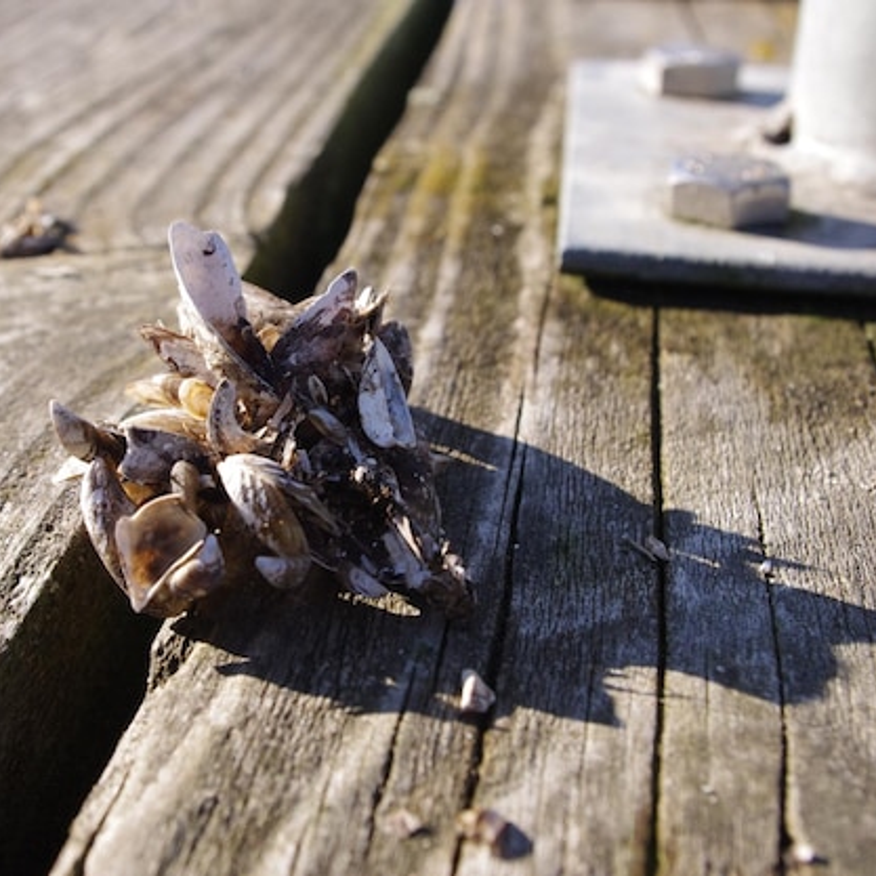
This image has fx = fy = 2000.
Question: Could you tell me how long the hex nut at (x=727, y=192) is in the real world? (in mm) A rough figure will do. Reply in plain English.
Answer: I make the hex nut at (x=727, y=192) about 20 mm.

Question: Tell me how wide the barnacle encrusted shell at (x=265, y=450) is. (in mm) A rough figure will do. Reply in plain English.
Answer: I'd put it at 52 mm.

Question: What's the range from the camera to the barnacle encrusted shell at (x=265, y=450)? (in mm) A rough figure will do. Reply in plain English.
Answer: Maybe 237 mm.

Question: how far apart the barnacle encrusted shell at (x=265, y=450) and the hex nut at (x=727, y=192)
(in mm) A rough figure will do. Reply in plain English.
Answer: I get 122 mm.

